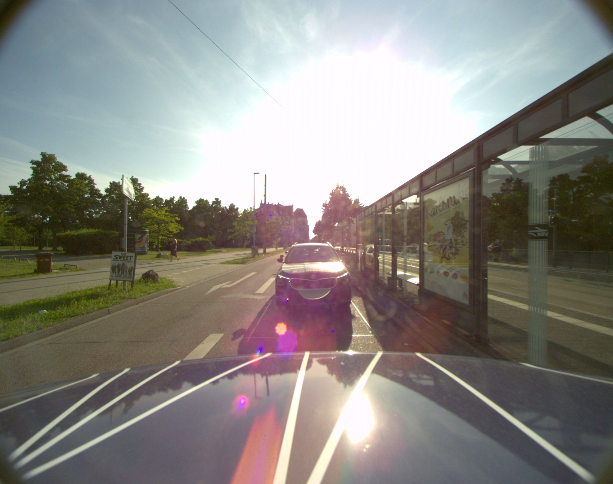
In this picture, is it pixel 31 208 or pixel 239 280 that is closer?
pixel 239 280

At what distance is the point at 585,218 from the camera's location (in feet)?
64.6

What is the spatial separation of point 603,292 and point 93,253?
121ft

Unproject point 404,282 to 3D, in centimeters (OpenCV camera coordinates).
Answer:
(212, 84, 471)

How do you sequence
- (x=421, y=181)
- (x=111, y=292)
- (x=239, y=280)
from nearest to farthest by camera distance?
(x=421, y=181), (x=111, y=292), (x=239, y=280)

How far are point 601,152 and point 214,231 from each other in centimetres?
5590

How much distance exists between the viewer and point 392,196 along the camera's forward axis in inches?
240

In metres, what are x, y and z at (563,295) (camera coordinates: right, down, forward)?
(8.49, 1.69, 7.13)

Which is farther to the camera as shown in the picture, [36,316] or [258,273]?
[258,273]

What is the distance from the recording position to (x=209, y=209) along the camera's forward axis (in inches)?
2198

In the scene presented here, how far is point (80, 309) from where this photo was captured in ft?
16.8

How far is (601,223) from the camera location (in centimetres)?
1834

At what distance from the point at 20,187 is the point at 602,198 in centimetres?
6264

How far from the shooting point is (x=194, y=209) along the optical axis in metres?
53.5

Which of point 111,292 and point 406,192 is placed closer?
point 406,192

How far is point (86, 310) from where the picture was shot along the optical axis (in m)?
5.13

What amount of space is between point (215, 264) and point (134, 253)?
11.6 meters

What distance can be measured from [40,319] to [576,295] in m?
14.7

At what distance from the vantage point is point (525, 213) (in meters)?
23.9

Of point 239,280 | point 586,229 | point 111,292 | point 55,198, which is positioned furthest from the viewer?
point 55,198

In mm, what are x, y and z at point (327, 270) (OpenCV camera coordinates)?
(539, 709, 5963)

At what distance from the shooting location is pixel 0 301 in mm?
5722

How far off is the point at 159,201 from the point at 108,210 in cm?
780
